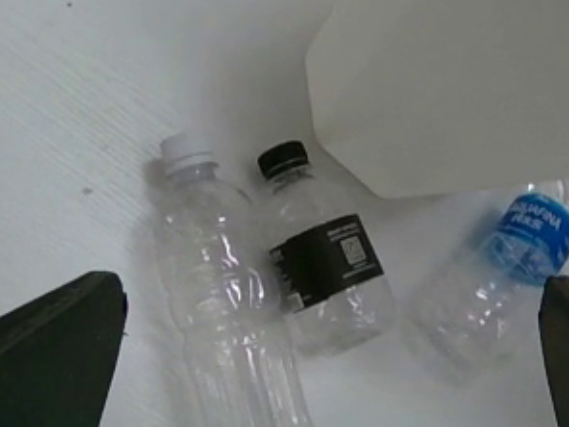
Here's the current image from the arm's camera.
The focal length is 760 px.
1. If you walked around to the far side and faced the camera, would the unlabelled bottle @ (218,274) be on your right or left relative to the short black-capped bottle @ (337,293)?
right
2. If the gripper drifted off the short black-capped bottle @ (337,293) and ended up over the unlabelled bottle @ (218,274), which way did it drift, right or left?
left
